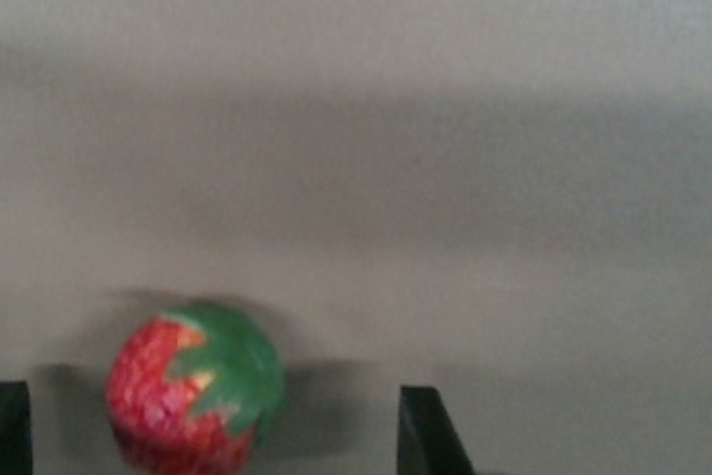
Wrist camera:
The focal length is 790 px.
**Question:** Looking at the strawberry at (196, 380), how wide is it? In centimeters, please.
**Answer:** 3.0

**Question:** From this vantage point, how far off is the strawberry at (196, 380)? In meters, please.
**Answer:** 0.140

